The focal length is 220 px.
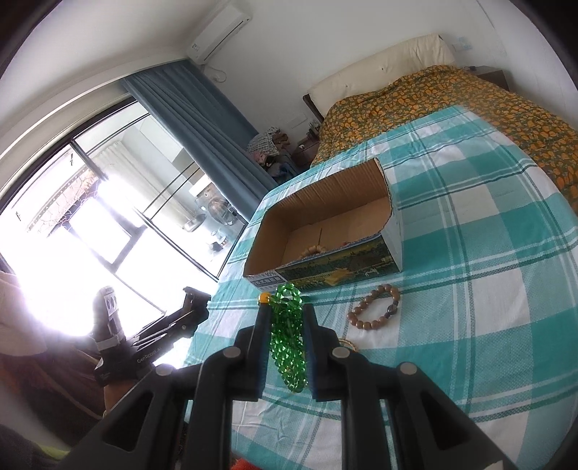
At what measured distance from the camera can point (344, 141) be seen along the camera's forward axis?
164.4 cm

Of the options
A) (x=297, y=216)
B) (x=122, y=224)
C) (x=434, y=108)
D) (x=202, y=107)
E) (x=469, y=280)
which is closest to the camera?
(x=469, y=280)

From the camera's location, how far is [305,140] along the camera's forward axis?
246.5 cm

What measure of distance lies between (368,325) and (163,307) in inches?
130.06

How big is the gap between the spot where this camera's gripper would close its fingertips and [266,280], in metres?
0.278

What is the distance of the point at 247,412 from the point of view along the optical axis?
28.8 centimetres

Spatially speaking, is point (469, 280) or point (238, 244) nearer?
point (469, 280)

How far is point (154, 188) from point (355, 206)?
3295mm

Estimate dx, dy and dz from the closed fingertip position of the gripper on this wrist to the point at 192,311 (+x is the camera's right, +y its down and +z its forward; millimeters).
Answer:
(-115, 39, 120)

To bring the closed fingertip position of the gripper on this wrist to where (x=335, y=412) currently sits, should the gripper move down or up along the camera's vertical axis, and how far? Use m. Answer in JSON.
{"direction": "down", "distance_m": 0.164}

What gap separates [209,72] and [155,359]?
10.124 ft

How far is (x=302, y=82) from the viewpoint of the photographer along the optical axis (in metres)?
1.936

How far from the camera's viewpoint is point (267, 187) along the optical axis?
2134 millimetres

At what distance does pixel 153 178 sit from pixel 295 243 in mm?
3257

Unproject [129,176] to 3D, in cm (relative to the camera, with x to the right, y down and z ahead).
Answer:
(-227.5, -108.2, 254.4)

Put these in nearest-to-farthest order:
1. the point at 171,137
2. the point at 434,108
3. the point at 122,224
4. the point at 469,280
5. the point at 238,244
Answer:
the point at 469,280 → the point at 238,244 → the point at 434,108 → the point at 171,137 → the point at 122,224

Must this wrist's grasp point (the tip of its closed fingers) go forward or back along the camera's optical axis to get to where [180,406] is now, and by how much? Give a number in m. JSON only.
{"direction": "back", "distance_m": 0.076}

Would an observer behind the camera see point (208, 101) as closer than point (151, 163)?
Yes

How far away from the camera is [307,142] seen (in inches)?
94.51

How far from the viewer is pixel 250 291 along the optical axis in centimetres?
53.1

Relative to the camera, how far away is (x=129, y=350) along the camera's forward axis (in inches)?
7.38

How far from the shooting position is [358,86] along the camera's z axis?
65.45 inches

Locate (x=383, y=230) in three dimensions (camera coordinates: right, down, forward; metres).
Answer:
(0.121, -0.024, 0.256)

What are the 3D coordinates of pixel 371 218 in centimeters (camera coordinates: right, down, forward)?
(16.8, -6.2, 40.9)

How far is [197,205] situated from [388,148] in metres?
2.958

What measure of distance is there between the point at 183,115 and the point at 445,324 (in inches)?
88.44

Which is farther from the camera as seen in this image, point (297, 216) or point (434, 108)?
point (434, 108)
